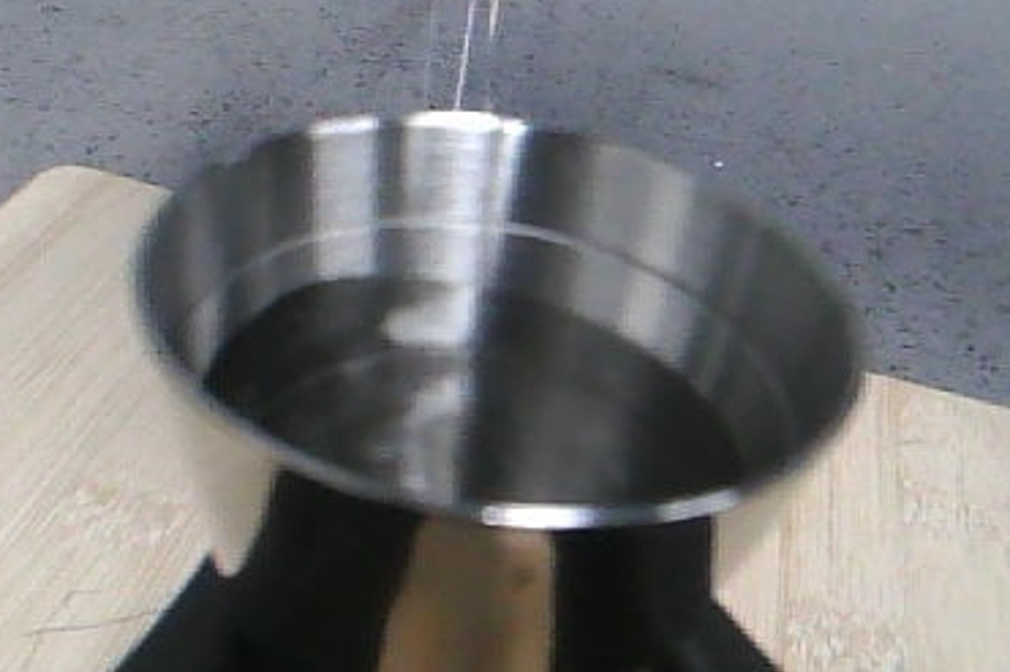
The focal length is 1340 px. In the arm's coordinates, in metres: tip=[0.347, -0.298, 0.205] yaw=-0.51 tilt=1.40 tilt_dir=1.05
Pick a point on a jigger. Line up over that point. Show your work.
Jigger: at (491, 469)
Going straight down, the gripper lands: below the image
Gap right in the image ≈ 0.003 m
Gap up in the image ≈ 0.007 m
Image right, in the arm's axes = (cos(yaw), sin(yaw)) = (cos(-0.51), sin(-0.51)) = (0.873, -0.488)
Image up, in the arm's axes = (-sin(yaw), cos(yaw)) = (0.488, 0.873)
Move = gap right × image right + gap up × image up = 0.003 × (0.873, -0.488) + 0.007 × (0.488, 0.873) = (0.006, 0.005) m
Target = tip + move = (0.347, -0.298) + (0.006, 0.005) = (0.353, -0.293) m
Distance to move = √(0.006² + 0.005²) = 0.008 m
Lined up before moving (within 0.02 m)? 0.008 < 0.02, so yes
